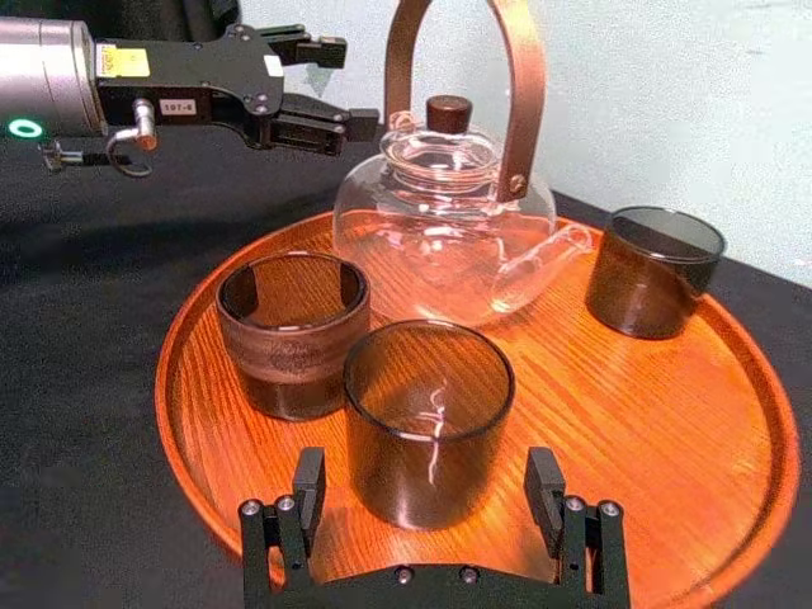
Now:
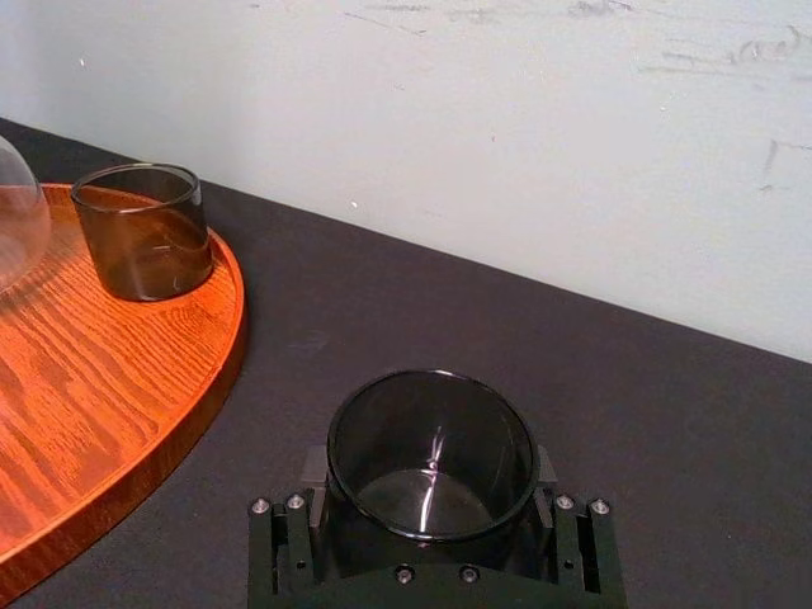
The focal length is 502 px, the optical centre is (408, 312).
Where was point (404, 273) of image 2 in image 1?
out of view
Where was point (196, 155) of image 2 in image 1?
[606, 184]
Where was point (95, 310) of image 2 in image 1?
[595, 333]
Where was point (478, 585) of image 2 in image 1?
on the gripper
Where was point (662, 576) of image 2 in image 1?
out of view
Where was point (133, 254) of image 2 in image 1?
[652, 291]
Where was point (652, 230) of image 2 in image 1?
out of view
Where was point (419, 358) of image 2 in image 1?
out of view
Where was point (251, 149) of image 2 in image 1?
[682, 187]
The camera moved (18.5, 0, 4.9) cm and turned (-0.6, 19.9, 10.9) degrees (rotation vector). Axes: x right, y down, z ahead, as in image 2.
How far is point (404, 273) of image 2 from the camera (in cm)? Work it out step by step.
Match in image 1: out of view, so can't triangulate
Estimated depth ~ 35.1 cm
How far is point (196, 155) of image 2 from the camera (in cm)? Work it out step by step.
Match in image 1: (606, 184)
Lens distortion: small
With the camera's turn undone = (606, 184) rotated by (0.6, -19.9, -10.9) degrees = (398, 169)
Shift in x = 398 - 196 = 202 px
Pixels from centre = 398 - 408 = -10 px
Depth = (focal length * move right - pixels from centre * move ahead) / shift = (502 * 18.5 - (-10) * 4.9) / 202 = (9287 - (-49)) / 202 = 9336 / 202 = 46.2 cm
